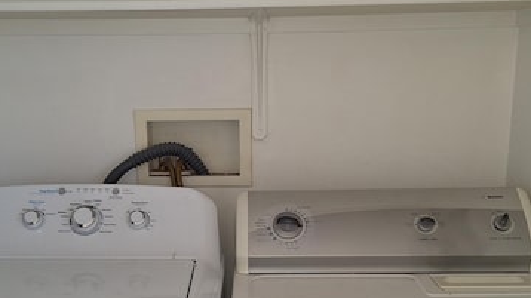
Q1. Is point (249, 86) less than 400 centimeters from the camera? Answer yes or no.
A1. yes

Q2. What depth does the camera see the dryer control panel seen at (386, 232) at?
A2. 206 centimeters

Q3. the black hose seen at (154, 156) further than 100 centimeters from cam
Answer yes or no.
A3. yes

Q4. Say how far the dryer control panel seen at (386, 232) is from point (249, 86).
A4. 53 centimeters

